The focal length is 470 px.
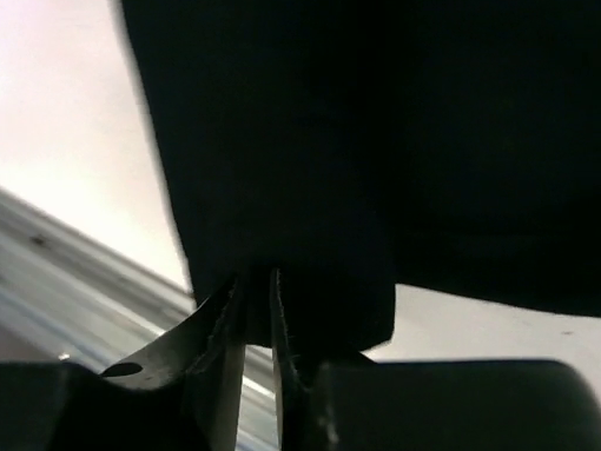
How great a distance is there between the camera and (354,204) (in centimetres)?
15.8

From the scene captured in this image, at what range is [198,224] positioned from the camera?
0.597ft

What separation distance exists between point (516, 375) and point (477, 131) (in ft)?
0.412

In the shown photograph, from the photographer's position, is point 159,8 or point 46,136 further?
point 46,136

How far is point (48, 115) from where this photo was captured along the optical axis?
0.790ft

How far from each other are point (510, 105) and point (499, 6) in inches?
1.10

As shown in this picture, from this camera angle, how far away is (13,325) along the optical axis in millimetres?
372

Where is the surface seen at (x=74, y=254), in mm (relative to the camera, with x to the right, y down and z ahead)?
(-144, 19, 289)

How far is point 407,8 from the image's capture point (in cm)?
13.6

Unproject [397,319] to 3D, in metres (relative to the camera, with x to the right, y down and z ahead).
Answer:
(0.043, 0.042, 0.209)

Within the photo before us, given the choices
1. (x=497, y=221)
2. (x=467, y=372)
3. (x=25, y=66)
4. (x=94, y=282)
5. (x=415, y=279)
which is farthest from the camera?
(x=94, y=282)

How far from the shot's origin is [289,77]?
144 mm

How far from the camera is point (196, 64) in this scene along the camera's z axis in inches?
5.98

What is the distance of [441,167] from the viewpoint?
0.514 feet

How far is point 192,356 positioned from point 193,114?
104 millimetres

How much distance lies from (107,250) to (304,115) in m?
0.177

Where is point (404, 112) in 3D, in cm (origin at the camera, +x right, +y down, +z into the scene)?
(3.4, -3.7, 15.3)

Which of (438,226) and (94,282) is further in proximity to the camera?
(94,282)

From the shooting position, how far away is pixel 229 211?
17.0cm

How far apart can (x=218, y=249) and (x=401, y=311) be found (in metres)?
0.086

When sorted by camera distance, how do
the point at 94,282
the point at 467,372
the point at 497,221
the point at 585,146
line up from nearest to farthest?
the point at 467,372 < the point at 585,146 < the point at 497,221 < the point at 94,282

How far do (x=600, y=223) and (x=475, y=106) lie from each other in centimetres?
5.4

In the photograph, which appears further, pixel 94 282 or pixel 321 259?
pixel 94 282
